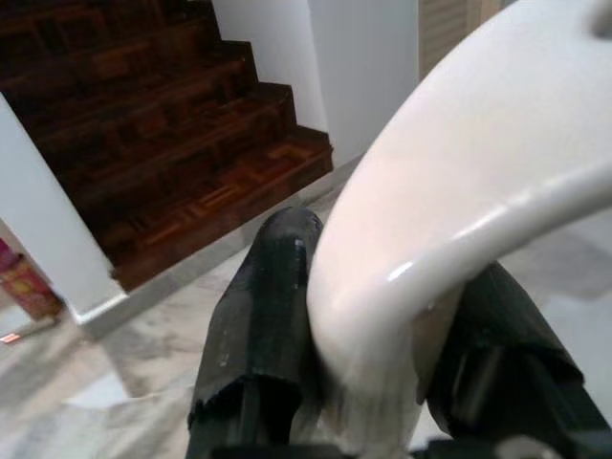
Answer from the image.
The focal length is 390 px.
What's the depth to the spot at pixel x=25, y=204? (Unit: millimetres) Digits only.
892
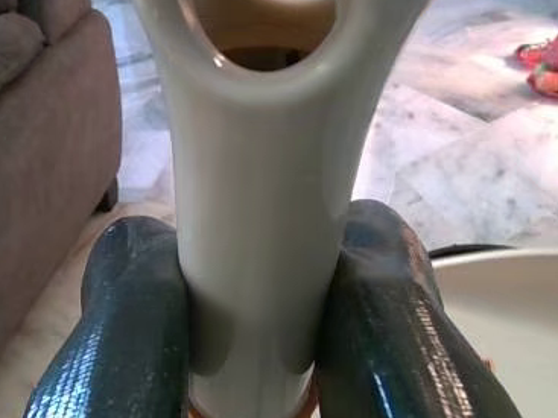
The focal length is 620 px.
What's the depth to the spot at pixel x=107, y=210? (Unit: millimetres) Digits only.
1406
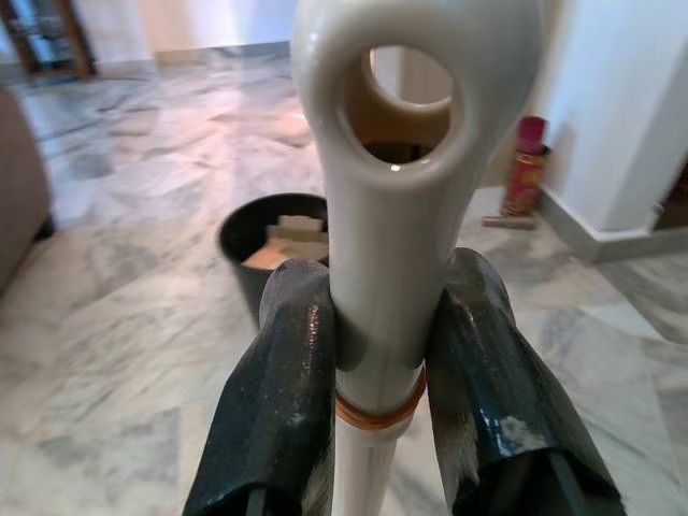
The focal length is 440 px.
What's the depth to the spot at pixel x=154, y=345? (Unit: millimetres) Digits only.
1046
